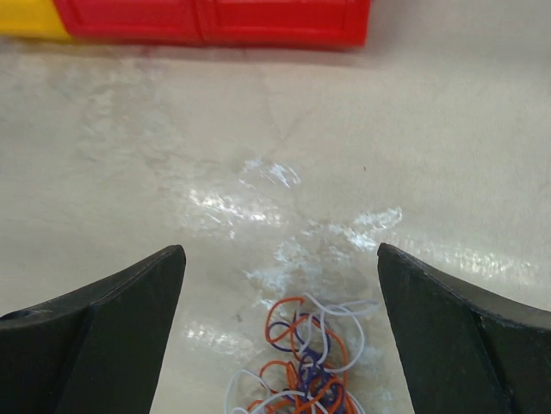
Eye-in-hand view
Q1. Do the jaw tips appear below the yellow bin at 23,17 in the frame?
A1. Yes.

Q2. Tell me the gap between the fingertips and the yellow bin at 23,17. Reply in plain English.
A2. The distance from the fingertips to the yellow bin at 23,17 is 0.306 m.

